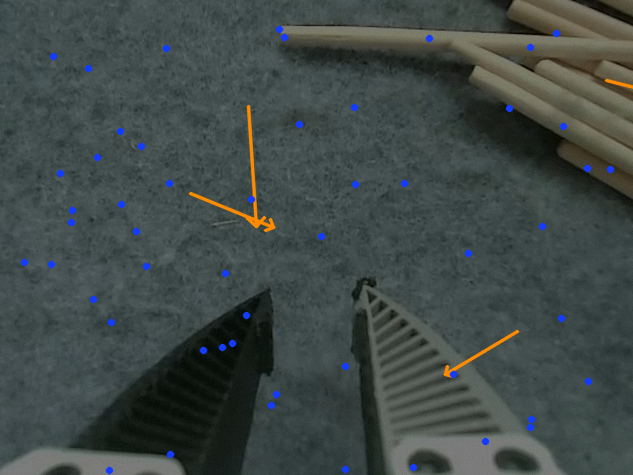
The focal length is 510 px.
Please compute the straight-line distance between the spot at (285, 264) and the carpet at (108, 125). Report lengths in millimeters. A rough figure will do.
68 mm.

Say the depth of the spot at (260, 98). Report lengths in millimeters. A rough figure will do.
151 mm.

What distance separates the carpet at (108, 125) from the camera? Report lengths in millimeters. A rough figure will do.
151 mm.

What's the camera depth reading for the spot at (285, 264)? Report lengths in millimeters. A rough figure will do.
143 mm.

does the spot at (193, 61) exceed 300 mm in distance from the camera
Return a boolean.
False

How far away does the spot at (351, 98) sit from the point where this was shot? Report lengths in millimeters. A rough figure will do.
150 mm.

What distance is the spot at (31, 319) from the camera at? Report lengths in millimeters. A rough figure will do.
143 mm.

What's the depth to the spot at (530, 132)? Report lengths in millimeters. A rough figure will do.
148 mm.

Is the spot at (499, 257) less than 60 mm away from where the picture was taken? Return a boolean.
False

